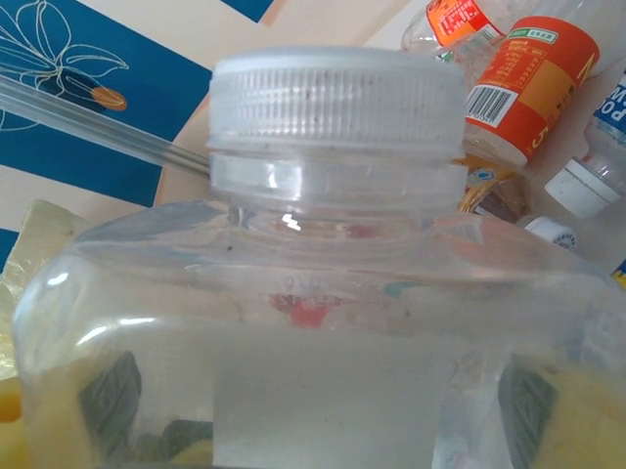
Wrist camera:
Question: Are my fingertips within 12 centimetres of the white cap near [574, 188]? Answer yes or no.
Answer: No

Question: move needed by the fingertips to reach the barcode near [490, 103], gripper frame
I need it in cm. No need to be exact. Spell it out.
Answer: Eleven centimetres to the right / four centimetres up / nineteen centimetres forward

